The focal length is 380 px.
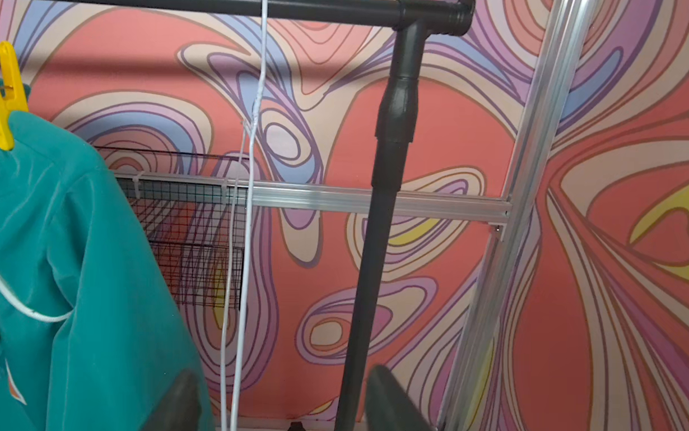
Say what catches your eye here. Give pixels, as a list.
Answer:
- bare white hanger (248, 218)

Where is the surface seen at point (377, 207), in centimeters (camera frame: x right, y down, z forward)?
(2.7, -0.8, 35.1)

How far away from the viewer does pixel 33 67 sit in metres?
0.468

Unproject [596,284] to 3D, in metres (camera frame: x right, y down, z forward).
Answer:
(0.297, 0.073, 0.526)

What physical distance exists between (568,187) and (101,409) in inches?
23.26

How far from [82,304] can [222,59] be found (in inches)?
16.71

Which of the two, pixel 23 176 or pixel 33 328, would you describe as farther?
pixel 33 328

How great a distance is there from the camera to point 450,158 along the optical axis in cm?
63.2

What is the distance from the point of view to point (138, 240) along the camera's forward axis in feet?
0.628

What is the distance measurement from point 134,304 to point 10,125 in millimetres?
125

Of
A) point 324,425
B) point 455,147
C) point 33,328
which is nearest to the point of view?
point 33,328

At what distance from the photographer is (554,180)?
602 millimetres

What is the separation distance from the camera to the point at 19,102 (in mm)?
196

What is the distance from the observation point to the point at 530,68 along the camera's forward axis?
1.944 feet

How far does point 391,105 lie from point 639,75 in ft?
1.100

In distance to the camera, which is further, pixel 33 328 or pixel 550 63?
pixel 550 63

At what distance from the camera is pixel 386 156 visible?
0.328 m

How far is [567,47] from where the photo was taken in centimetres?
55.6
